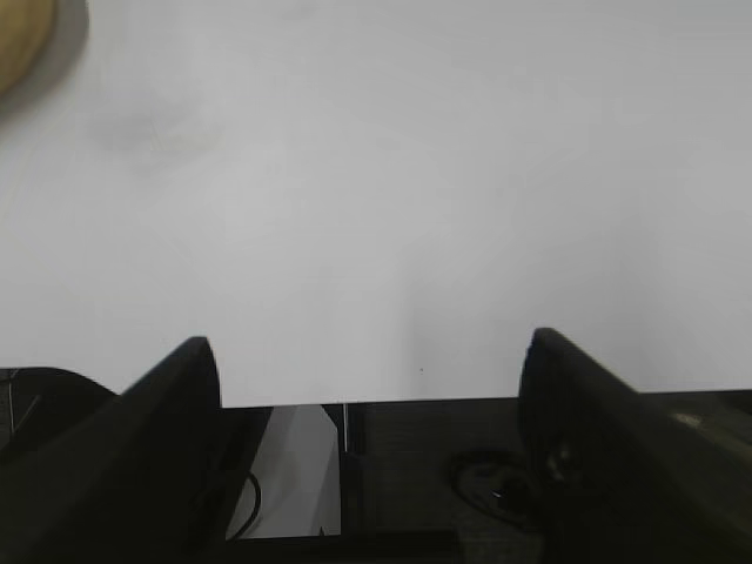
the orange mango seen at x=18, y=46 distance along gripper axis = 16 cm
the orange mango seen at x=18, y=46 vertical alignment error from the gripper's centerline, hand camera = Up 5 cm
